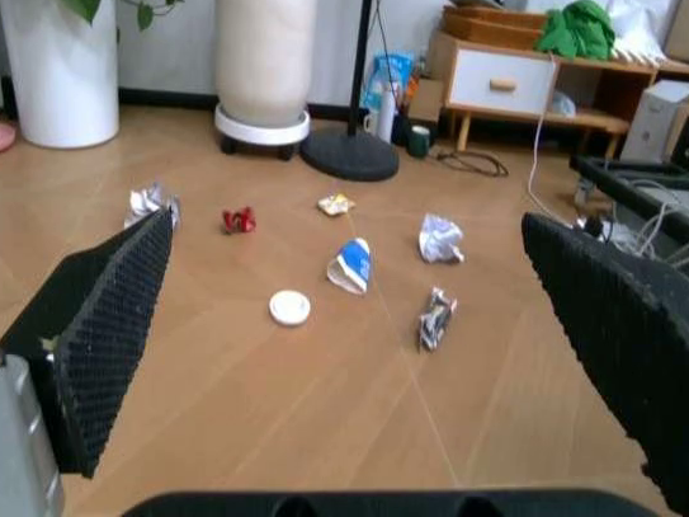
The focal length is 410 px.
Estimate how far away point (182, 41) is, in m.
1.919
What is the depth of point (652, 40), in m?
2.024
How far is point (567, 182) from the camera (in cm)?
180.5
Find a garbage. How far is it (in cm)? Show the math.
Location: (440, 236)
Endpoints: (419, 238), (461, 238)
Span in pixels = 461 - 419 = 42 px
Actual span ≈ 11.9 cm
Distance from the camera = focal length · actual span / span in pixels = 410 · 11.9 / 42 = 116.2 cm
